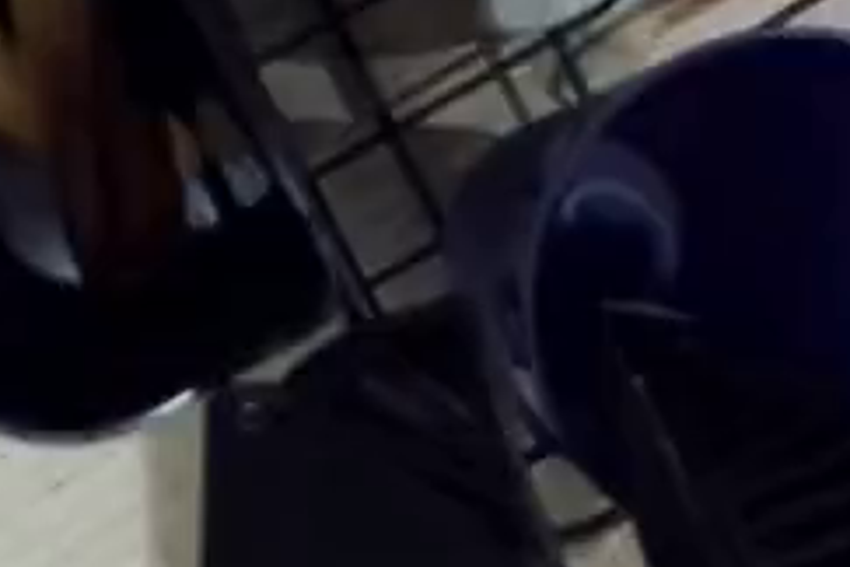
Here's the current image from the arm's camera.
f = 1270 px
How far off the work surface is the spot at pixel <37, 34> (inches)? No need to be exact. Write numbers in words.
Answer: four inches
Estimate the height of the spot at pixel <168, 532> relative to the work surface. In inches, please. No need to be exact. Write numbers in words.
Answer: zero inches
